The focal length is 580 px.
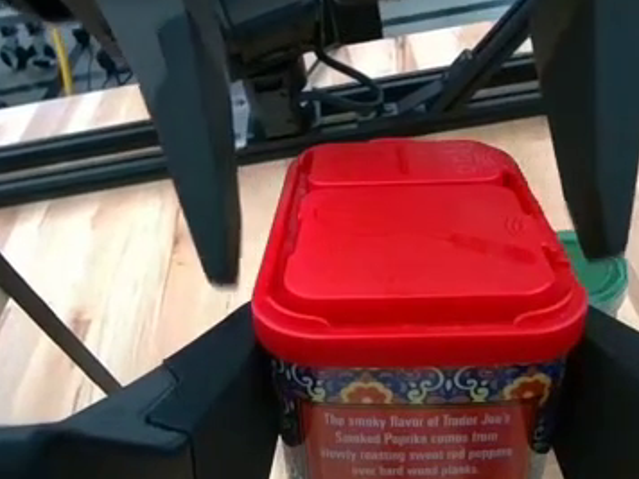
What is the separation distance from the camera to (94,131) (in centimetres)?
58.0

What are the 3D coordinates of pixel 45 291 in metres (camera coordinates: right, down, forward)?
(-0.211, 0.040, 0.466)

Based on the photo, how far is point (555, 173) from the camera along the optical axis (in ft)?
1.441

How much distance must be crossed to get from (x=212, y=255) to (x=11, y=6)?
0.288 ft

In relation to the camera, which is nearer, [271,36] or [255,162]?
[271,36]

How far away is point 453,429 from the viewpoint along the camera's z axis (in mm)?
81

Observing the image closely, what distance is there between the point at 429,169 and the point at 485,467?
49 millimetres

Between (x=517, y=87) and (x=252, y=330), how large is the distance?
47.9 cm

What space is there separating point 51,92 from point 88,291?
2510 mm

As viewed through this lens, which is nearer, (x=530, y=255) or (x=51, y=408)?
(x=530, y=255)

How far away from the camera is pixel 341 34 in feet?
2.205

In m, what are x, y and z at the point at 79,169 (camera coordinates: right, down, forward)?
(-0.220, -0.065, 0.549)

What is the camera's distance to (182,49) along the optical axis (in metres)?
0.109

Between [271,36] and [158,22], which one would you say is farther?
[271,36]

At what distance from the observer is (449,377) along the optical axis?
7.7 centimetres

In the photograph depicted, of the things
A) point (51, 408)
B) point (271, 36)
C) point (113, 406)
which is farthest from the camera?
point (271, 36)

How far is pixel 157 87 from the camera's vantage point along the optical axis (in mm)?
109

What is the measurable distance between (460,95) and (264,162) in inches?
7.11

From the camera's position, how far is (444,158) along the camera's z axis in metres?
0.105

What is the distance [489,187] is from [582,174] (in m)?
0.026

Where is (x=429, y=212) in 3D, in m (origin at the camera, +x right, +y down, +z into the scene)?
(0.017, -0.004, 0.090)

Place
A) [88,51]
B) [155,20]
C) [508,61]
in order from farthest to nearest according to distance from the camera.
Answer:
1. [88,51]
2. [508,61]
3. [155,20]

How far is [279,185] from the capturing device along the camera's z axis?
1.625 ft
